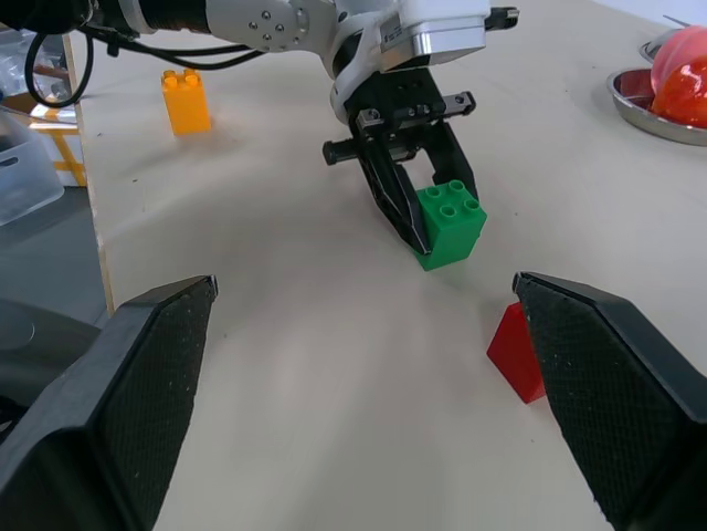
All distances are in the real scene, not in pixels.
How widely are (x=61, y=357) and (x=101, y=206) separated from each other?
0.19 meters

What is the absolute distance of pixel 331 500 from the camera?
0.550ft

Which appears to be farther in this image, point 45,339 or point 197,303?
point 45,339

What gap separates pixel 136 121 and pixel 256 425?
29.9 centimetres

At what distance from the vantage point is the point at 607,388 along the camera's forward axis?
0.07 m

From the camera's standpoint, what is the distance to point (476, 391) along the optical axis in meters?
0.20

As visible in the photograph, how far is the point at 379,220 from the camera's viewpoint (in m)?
0.29

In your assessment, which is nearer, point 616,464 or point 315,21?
point 616,464

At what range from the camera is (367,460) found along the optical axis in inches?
7.04

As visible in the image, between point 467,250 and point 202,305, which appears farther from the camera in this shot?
point 467,250

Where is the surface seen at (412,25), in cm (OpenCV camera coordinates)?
(2.9, -10.1, 18.4)

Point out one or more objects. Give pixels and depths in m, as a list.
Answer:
- orange-yellow cube (185, 100): 0.339 m

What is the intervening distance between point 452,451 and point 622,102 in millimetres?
380

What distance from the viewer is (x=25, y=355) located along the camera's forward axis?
0.35 m

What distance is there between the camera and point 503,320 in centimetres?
20.1

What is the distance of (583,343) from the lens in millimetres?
76

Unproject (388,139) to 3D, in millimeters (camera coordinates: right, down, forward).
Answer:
(26, -76, 267)

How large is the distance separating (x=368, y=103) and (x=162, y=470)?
22.5 cm
